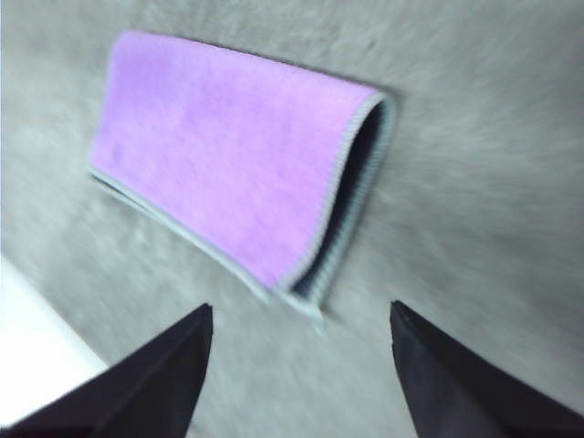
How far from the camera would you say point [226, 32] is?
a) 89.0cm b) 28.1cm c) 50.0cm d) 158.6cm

b)

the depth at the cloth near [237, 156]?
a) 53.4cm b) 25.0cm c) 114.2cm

b)

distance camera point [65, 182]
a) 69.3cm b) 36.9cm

b)

